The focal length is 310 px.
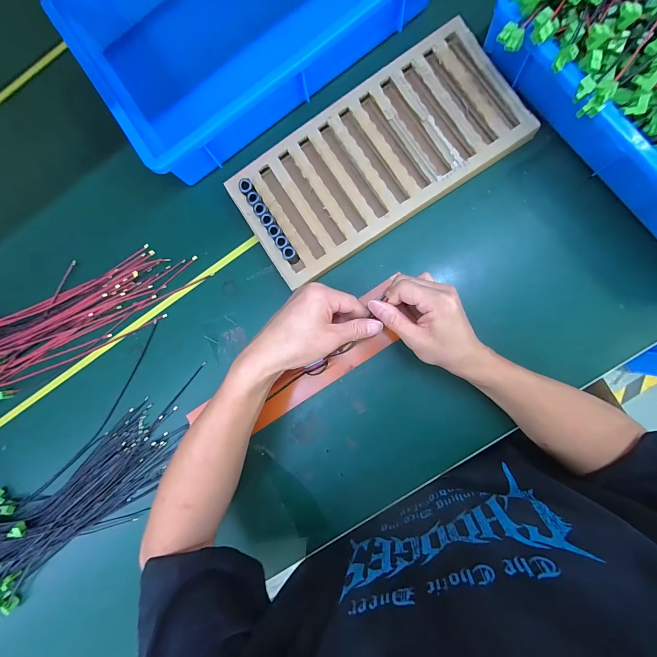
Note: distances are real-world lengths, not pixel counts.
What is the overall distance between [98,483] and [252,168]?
0.479m

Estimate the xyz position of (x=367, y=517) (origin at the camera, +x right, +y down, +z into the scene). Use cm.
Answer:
(5.0, 24.2, 39.3)

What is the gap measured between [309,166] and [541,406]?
1.268ft

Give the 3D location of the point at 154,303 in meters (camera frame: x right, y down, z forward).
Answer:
(-0.250, -0.036, 0.438)

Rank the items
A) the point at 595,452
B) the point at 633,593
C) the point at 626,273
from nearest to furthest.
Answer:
the point at 633,593
the point at 595,452
the point at 626,273

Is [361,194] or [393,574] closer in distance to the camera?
[393,574]

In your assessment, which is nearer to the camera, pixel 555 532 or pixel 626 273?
pixel 555 532

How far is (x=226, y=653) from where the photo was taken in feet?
0.778

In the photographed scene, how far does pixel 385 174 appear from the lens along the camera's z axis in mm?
404

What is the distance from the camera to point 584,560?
215 millimetres

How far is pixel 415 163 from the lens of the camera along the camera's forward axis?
0.390m

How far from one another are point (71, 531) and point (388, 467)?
0.445 meters

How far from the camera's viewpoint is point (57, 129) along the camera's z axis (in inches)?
19.75

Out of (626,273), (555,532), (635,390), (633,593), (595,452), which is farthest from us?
(635,390)

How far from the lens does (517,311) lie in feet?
1.283

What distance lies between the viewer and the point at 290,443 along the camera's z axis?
0.411 meters

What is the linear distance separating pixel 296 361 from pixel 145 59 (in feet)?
1.684

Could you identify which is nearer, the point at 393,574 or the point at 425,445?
the point at 393,574

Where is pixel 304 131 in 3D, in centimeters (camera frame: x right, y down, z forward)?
(-3.1, -25.6, 39.8)

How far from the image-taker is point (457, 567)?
9.52 inches

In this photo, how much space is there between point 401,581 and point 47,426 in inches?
20.59

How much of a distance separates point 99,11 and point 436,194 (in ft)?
1.698

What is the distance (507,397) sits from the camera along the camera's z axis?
32.9 centimetres
